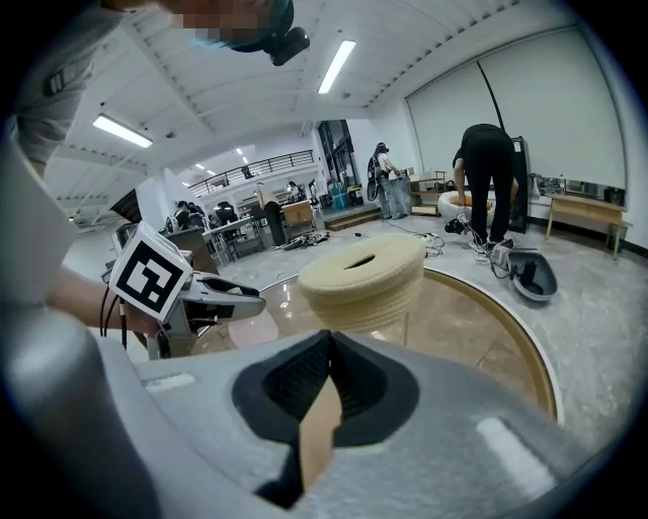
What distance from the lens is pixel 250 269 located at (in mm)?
2367

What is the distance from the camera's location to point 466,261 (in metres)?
1.02

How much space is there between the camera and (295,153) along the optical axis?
17.454 feet

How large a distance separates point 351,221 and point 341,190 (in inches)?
91.38

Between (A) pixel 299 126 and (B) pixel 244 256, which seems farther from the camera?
(A) pixel 299 126

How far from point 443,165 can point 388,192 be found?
51.78 inches

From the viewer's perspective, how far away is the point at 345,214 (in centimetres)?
382.8

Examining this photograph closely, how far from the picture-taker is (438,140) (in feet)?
7.33

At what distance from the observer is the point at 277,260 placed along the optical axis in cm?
245.4

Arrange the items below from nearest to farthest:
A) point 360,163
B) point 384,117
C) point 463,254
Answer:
point 463,254 → point 384,117 → point 360,163

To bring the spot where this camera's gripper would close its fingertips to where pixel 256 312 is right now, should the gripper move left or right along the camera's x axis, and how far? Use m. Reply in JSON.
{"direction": "left", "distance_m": 0.098}

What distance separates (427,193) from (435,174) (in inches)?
16.18

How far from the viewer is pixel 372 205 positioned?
14.013ft

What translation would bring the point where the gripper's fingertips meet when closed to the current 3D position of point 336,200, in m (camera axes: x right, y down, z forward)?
(0.355, -1.996, 5.225)

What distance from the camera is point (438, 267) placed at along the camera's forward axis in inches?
42.08

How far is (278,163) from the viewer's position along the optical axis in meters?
5.43

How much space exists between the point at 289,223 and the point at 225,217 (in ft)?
7.23

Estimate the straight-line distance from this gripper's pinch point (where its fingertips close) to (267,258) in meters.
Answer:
2.75

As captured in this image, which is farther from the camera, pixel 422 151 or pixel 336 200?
pixel 336 200

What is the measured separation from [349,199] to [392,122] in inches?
115.15

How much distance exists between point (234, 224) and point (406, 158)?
4.16m

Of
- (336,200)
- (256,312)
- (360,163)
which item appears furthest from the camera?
(336,200)

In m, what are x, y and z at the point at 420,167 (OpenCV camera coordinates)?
(2.100, -1.940, 2.865)

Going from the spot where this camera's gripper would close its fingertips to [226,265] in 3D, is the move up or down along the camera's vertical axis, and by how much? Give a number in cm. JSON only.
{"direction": "down", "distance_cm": 18.9}

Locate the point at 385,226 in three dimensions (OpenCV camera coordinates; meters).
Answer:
(1.060, -0.506, 2.673)

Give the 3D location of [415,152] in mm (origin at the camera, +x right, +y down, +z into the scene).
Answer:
(1955, -2244, 2747)

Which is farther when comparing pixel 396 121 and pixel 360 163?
pixel 360 163
